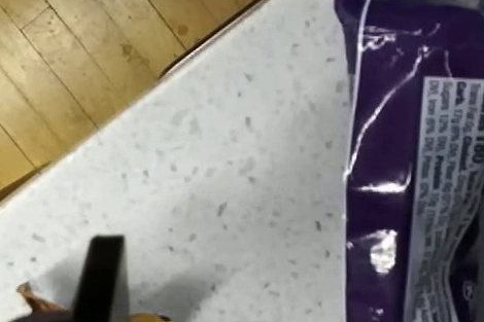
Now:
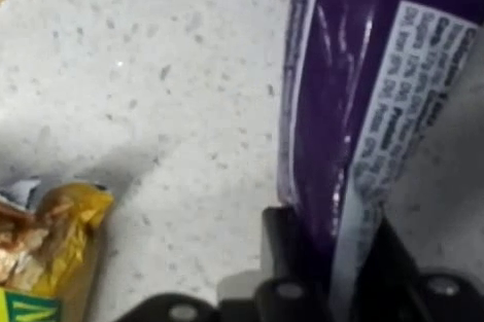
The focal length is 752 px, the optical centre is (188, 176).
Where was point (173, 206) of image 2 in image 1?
out of view
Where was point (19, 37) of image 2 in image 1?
[91, 179]
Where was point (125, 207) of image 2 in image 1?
out of view
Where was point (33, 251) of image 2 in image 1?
out of view
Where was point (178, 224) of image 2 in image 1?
out of view
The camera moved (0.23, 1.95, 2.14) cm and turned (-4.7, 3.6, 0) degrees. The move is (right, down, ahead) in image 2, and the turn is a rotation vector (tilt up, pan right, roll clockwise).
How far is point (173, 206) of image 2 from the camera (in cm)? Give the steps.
Same point in image 1: out of view, so can't triangulate
Estimated depth ~ 21.5 cm
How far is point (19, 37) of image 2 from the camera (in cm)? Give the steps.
Same point in image 1: (91, 179)
Lens distortion: small
Without the rotation = (91, 179) rotated by (4.7, -3.6, 0) degrees = (42, 117)
Disparity in y = 117 - 37 = 80 px
Pixels from centre = 117 - 176 = -59 px
Depth = (focal length * move down - pixels from centre * move ahead) / disparity = (752 * 1.95 - (-59) * 2.14) / 80 = (1466.4 - (-126.26)) / 80 = 1592.66 / 80 = 19.9 cm
